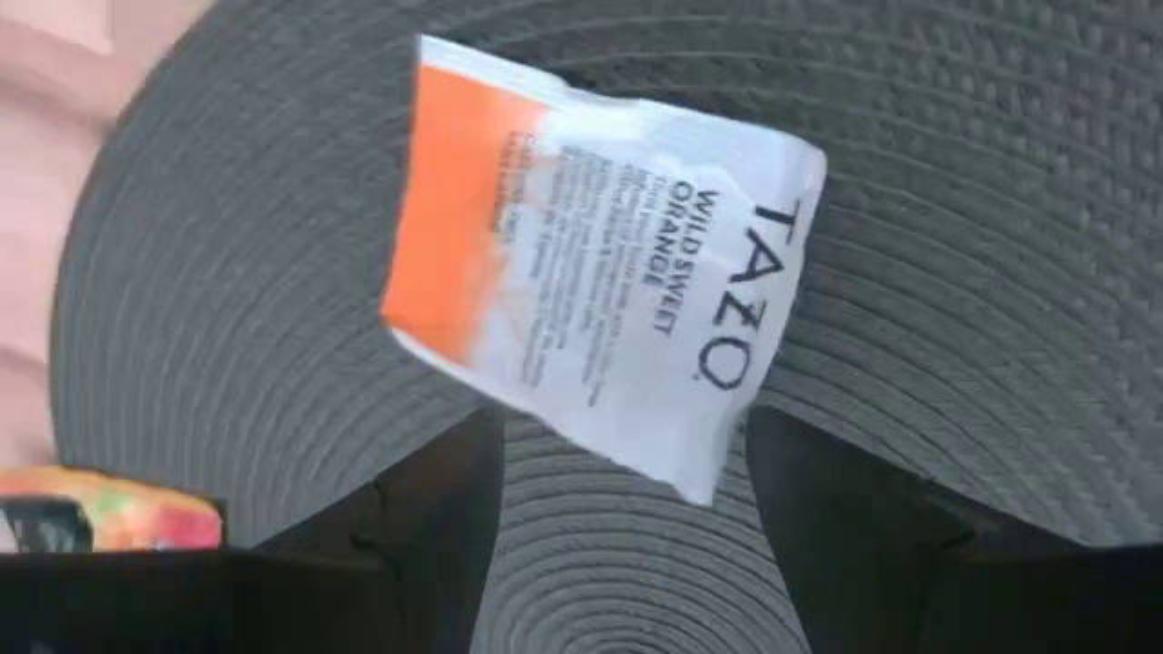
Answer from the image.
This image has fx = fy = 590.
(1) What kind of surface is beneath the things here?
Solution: A round, dark grey woven mat
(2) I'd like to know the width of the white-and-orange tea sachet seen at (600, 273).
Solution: Roughly 3.0 inches
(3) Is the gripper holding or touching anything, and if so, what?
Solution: It doesn't appear to be gripping anything, as the space between its fingers is mostly open with just the corner of a packet near them.
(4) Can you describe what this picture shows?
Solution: A white and orange Tazo Wild Sweet Orange packet is seen above a round grey woven mat, with two dark gripper fingers in the foreground, a colourful item at the lower left and something pale pink along the left edge.
